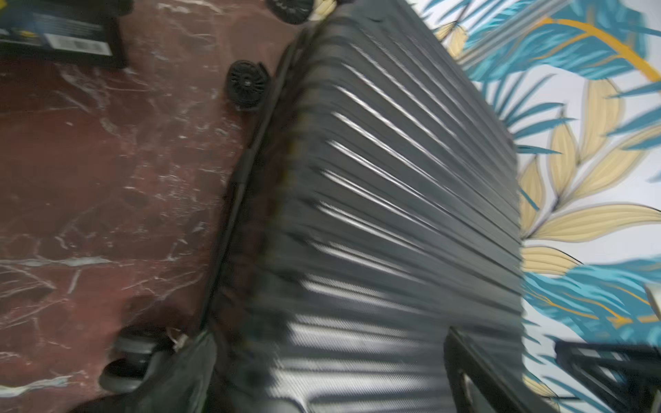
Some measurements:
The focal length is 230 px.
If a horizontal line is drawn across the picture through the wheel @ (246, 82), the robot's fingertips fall below it.
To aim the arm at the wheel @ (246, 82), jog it 0.122 metres left and 0.086 metres up.
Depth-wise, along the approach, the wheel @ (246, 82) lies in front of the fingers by 0.315 metres.
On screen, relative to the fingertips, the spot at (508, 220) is higher.
